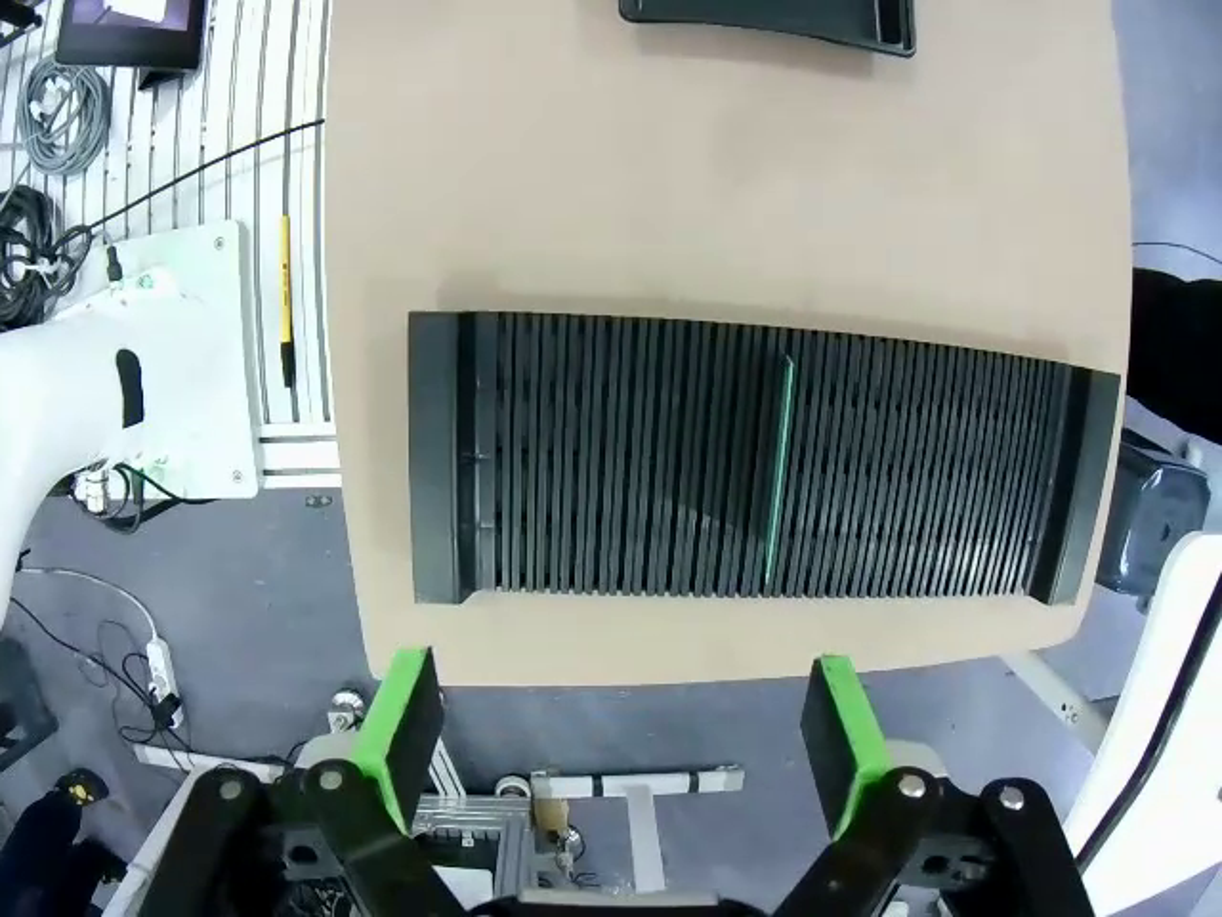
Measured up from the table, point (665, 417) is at 2.1 centimetres.
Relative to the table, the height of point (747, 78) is 0.0 centimetres.
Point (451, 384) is 4.4 centimetres above the table.
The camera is 43.0 centimetres above the table.
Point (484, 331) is 2.3 centimetres above the table.
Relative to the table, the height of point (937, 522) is 2.5 centimetres.
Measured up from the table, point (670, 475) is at 2.2 centimetres.
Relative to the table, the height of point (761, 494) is 2.2 centimetres.
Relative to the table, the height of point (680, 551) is 2.2 centimetres.
